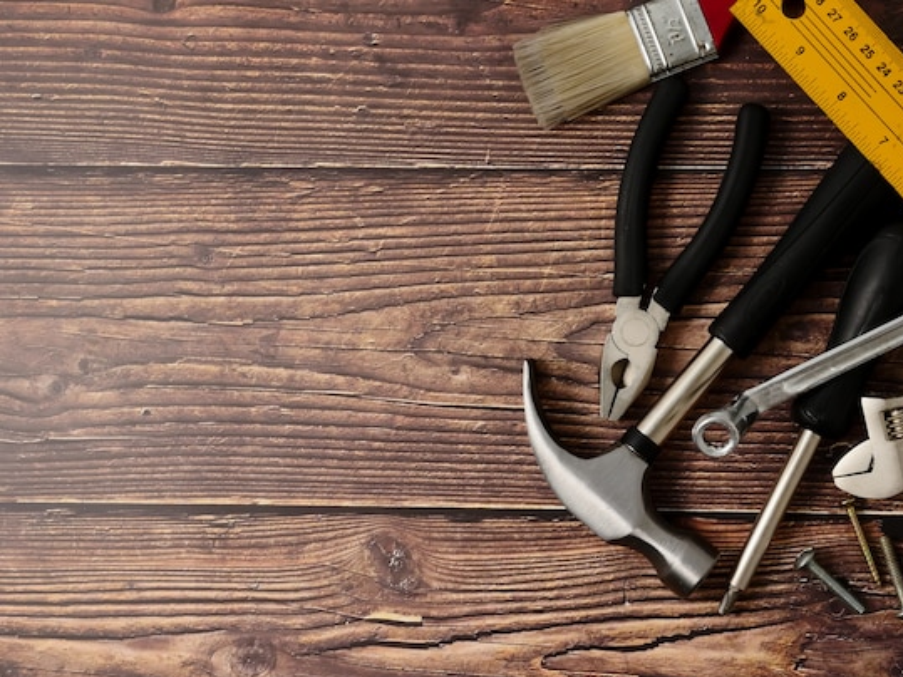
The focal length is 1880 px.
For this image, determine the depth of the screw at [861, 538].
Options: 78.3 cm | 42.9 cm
78.3 cm

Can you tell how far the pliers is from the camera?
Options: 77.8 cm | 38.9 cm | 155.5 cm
77.8 cm

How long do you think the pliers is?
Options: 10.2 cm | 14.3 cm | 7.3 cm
14.3 cm

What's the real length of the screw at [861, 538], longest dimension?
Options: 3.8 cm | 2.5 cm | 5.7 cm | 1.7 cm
3.8 cm

